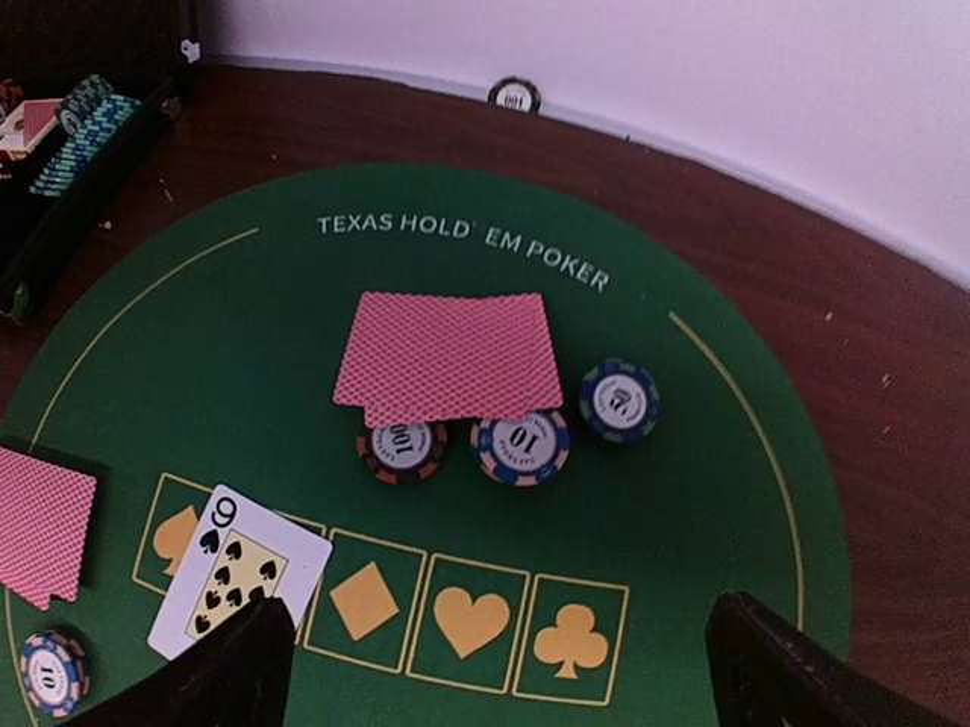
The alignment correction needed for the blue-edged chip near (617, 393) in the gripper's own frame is 56 mm right and 22 mm down.
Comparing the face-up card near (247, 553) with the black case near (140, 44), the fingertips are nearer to the face-up card.
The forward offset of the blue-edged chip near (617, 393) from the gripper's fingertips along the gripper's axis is 147 mm.
